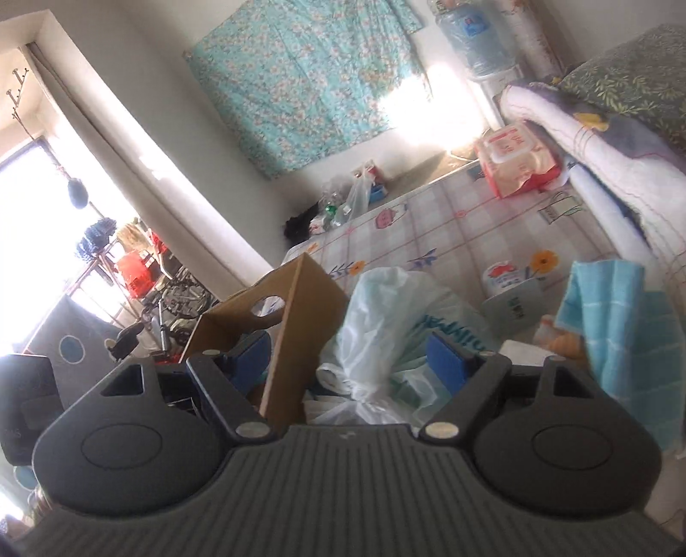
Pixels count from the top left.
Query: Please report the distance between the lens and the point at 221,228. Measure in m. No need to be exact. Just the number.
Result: 1.8
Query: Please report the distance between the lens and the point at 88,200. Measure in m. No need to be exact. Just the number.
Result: 1.9
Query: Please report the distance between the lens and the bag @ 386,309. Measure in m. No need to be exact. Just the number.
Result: 0.3
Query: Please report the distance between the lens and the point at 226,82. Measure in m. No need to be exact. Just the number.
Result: 1.7
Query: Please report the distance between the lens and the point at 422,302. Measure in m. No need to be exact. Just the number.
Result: 0.3
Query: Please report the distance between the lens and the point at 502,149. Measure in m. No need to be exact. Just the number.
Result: 0.5
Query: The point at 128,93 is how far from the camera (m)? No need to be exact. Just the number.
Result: 1.3
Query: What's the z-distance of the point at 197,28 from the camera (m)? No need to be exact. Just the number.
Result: 1.5
